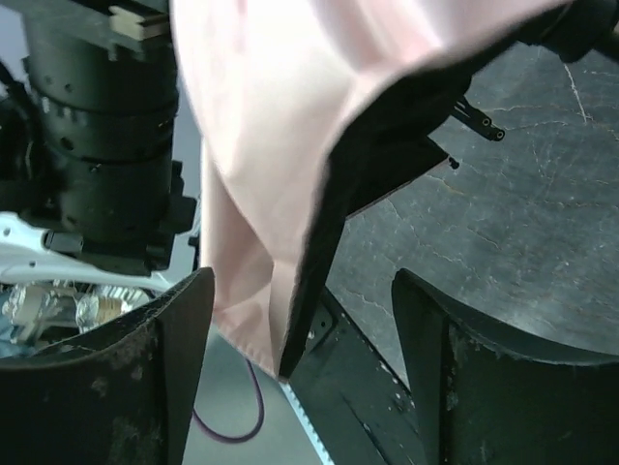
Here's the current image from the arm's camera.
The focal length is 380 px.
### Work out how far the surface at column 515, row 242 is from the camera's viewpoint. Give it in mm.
345 mm

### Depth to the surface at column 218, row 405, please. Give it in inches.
21.5 in

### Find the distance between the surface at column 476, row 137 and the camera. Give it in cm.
39.7 cm

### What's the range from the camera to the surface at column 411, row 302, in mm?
124 mm

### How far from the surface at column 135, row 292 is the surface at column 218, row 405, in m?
0.352 m

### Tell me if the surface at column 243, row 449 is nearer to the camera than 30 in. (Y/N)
Y

